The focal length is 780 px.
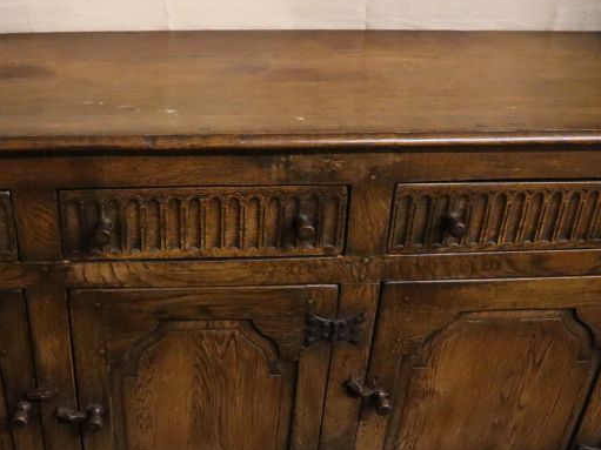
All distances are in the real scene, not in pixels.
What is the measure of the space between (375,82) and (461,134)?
8.5 inches

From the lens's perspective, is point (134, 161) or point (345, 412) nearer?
point (134, 161)

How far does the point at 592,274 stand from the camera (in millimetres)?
1313

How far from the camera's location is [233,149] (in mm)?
1073

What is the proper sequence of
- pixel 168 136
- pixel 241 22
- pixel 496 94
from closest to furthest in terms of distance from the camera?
pixel 168 136
pixel 496 94
pixel 241 22

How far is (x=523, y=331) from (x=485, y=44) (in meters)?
0.53

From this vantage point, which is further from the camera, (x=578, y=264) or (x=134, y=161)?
(x=578, y=264)

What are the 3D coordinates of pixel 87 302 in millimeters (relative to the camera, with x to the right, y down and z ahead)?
(-327, 119, 1175)

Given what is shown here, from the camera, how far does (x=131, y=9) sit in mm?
1471

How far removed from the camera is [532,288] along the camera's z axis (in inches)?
51.4

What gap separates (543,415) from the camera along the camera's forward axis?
146 centimetres

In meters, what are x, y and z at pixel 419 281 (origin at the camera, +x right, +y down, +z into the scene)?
(0.18, 0.09, 1.26)

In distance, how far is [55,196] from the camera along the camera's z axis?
1080mm

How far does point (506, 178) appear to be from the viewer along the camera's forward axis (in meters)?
1.19

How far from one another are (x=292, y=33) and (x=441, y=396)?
716 millimetres

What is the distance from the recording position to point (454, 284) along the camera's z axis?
4.18ft

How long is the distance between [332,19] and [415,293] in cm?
58

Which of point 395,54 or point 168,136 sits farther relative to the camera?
point 395,54

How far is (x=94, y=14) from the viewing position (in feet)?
4.80

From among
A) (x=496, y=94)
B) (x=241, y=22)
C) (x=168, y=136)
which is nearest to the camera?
(x=168, y=136)

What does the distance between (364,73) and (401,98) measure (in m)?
0.12

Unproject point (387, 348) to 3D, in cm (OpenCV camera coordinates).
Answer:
(14, 20, 132)

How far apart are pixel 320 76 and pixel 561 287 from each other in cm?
51
